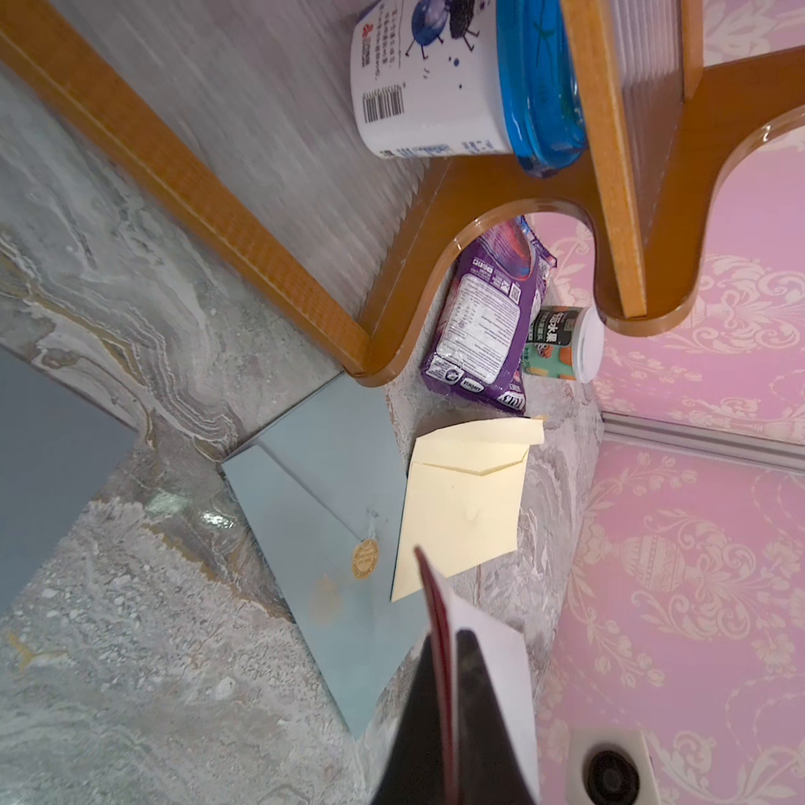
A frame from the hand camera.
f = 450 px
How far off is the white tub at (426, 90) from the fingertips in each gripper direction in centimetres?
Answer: left 1.1, then up 11.0, then forward 16.8
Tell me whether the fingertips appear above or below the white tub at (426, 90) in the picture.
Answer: below
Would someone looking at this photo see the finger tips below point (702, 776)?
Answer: no
